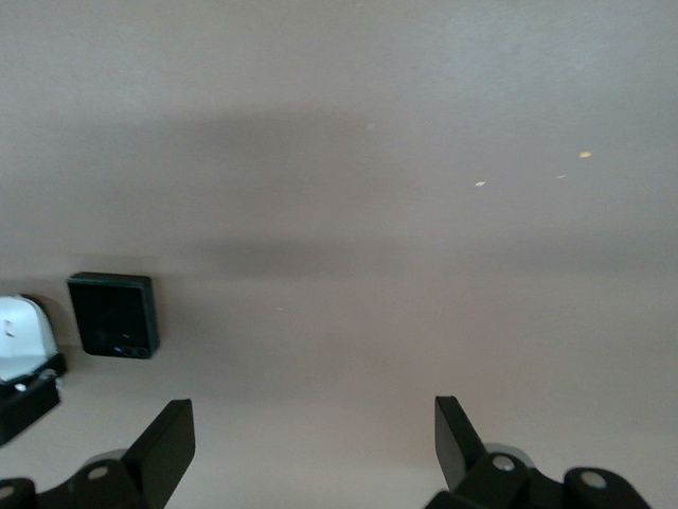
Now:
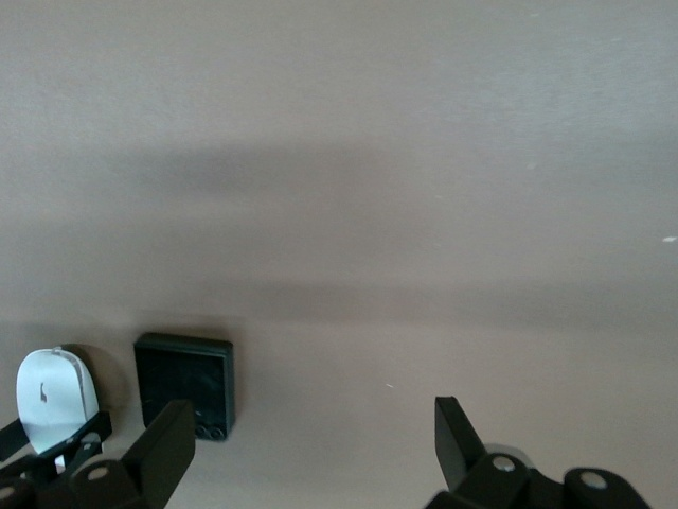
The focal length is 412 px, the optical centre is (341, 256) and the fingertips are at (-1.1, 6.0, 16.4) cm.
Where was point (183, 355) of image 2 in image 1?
[107, 288]
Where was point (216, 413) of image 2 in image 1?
[140, 335]
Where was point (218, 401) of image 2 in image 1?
[141, 326]
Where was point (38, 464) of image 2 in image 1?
[4, 387]
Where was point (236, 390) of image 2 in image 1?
[158, 317]
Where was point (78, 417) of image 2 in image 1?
[37, 350]
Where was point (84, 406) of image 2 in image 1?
[42, 342]
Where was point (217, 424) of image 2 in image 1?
[142, 345]
